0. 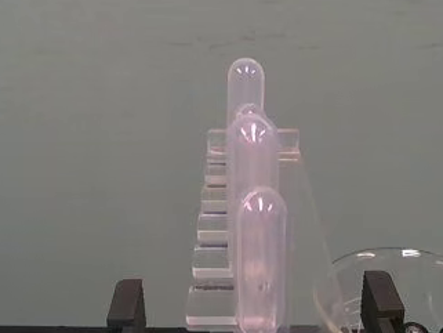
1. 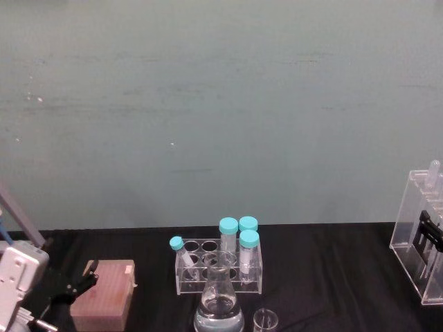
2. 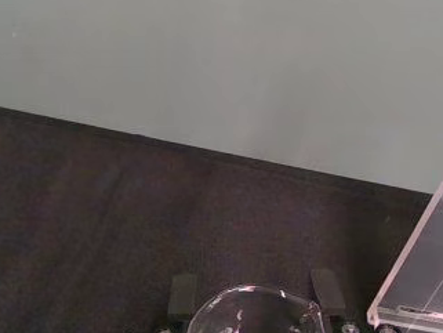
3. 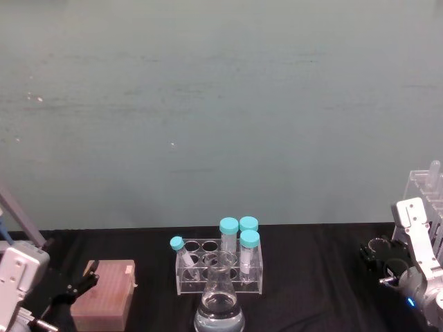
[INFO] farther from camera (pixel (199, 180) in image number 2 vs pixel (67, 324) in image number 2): pixel (199, 180) in image number 2
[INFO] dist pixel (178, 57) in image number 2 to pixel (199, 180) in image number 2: 0.31 metres
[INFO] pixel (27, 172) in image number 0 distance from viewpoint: 0.65 metres
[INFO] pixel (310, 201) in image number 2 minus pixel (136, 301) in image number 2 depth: 0.05 metres
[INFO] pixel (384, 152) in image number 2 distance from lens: 0.60 metres
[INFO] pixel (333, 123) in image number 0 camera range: 0.60 metres
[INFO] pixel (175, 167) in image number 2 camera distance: 0.28 metres
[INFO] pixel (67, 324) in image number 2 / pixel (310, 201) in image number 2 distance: 0.13 metres
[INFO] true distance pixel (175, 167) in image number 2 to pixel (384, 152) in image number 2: 0.38 metres
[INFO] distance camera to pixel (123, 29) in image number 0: 0.57 metres
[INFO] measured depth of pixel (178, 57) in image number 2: 0.55 metres
